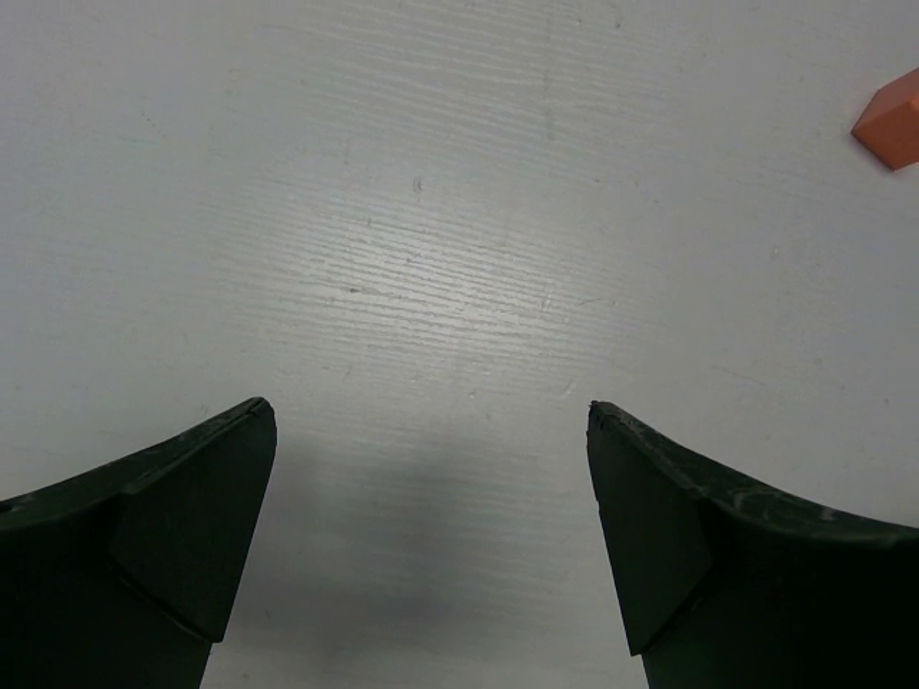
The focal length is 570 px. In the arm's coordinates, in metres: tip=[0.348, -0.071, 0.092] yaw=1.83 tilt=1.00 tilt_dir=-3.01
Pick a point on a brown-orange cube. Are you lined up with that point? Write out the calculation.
Brown-orange cube: at (885, 129)
Spot straight below the gripper: (399, 410)
Gap right in the image ~ 0.218 m
Gap up in the image ~ 0.129 m
Image right, in the arm's axes = (cos(yaw), sin(yaw)) = (cos(1.83), sin(1.83)) = (-0.256, 0.967)
Image up, in the arm's axes = (-sin(yaw), cos(yaw)) = (-0.967, -0.256)
Move = gap right * image right + gap up * image up = 0.218 * (-0.256, 0.967) + 0.129 * (-0.967, -0.256) = (-0.181, 0.178) m
Goal = tip + move = (0.348, -0.071) + (-0.181, 0.178) = (0.167, 0.107) m
Length of the move = sqrt((-0.181)**2 + 0.178**2) = 0.254 m
Lined up (within 0.02 m)? 0.254 >= 0.02, so no
